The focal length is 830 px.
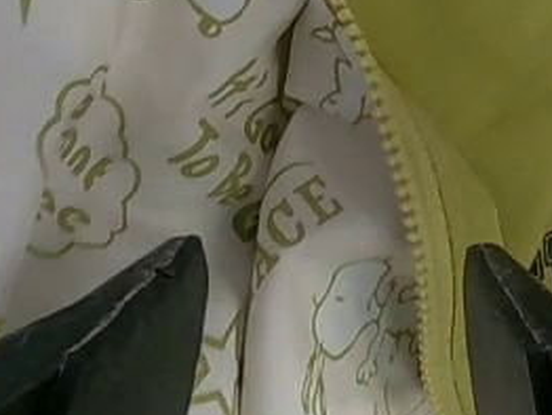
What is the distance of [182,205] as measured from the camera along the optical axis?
0.573ft

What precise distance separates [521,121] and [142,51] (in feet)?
0.36

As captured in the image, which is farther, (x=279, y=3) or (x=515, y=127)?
(x=515, y=127)

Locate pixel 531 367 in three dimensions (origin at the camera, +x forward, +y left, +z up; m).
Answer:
(0.087, -0.027, -0.017)

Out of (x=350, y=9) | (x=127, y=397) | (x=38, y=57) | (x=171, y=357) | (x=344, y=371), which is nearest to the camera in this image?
(x=127, y=397)

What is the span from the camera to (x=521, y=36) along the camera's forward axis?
21.2 cm

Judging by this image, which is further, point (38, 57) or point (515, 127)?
point (515, 127)

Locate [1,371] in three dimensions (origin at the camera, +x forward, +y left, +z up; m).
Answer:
(0.091, 0.029, -0.017)

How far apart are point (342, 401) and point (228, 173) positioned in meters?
0.07

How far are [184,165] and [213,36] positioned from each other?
0.03 m

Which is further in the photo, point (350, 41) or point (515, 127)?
point (515, 127)

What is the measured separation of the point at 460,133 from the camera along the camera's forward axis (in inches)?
8.49

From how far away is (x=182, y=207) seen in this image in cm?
17.5

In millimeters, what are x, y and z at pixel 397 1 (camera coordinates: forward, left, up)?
(194, -29, 49)

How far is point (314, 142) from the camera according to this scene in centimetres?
18.7

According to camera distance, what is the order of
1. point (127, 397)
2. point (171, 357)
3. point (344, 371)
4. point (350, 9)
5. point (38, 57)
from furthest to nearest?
1. point (344, 371)
2. point (350, 9)
3. point (38, 57)
4. point (171, 357)
5. point (127, 397)

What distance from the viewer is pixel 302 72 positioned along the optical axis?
183mm

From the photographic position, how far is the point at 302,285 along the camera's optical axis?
0.19 metres

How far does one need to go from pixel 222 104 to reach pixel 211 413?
72 millimetres

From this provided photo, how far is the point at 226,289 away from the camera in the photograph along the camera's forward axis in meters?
0.19

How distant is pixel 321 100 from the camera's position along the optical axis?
0.19m

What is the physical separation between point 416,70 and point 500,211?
5.2 centimetres

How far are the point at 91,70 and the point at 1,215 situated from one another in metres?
0.03
